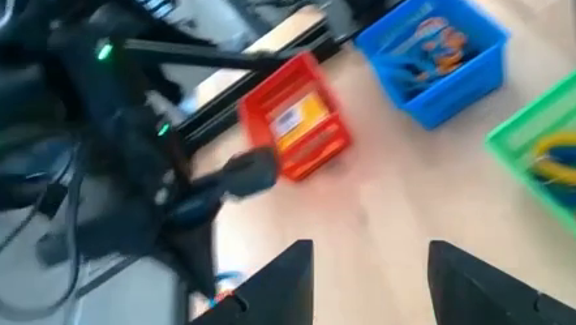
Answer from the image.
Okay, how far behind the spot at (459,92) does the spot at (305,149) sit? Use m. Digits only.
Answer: 0.076
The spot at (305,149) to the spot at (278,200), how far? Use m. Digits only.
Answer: 0.080
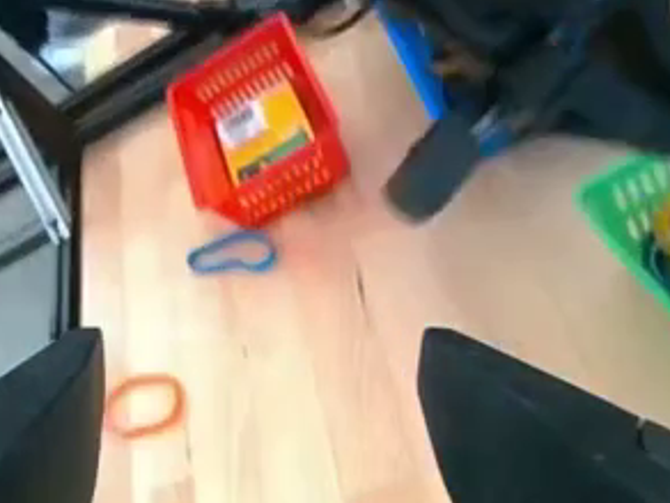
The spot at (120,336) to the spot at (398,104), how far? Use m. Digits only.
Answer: 0.271
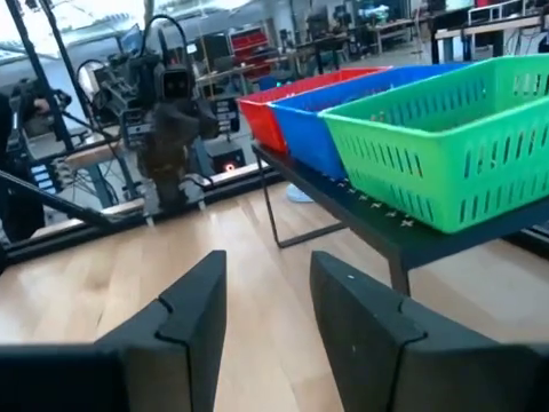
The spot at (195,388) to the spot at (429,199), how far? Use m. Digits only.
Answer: 0.160
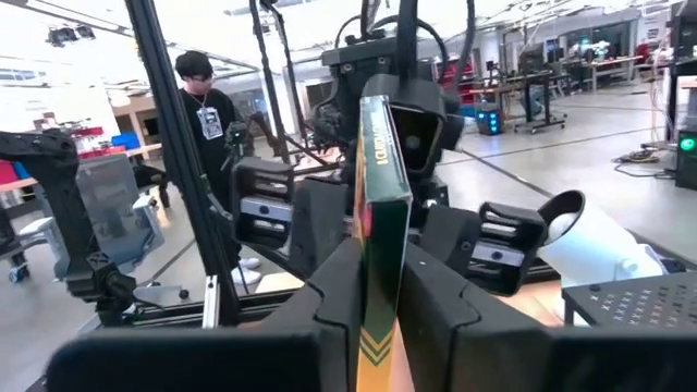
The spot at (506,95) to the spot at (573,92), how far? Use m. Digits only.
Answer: 1.085
